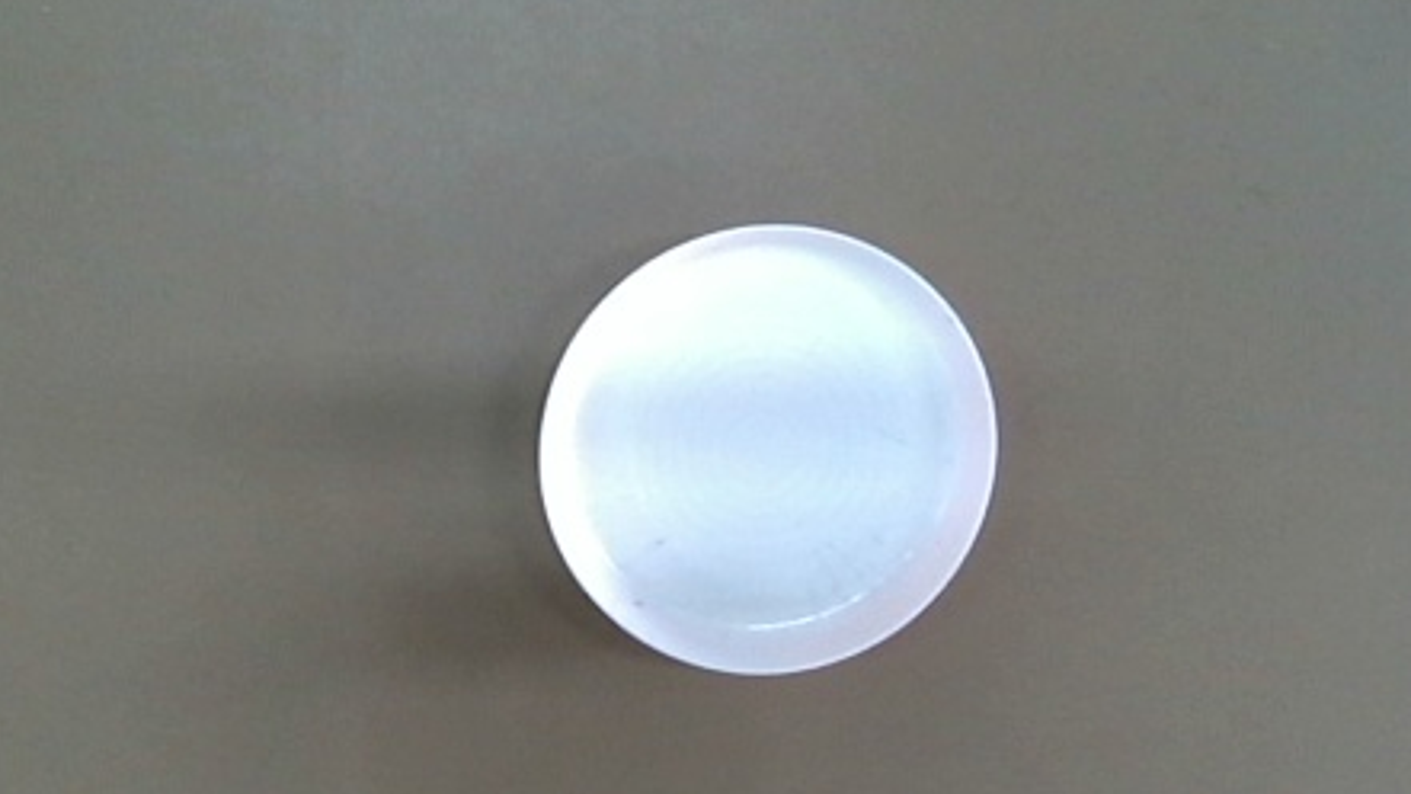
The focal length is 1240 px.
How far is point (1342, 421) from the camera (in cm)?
52.0
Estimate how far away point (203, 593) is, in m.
0.520
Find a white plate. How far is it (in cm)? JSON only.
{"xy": [772, 408], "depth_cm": 51.2}
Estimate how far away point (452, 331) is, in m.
0.502
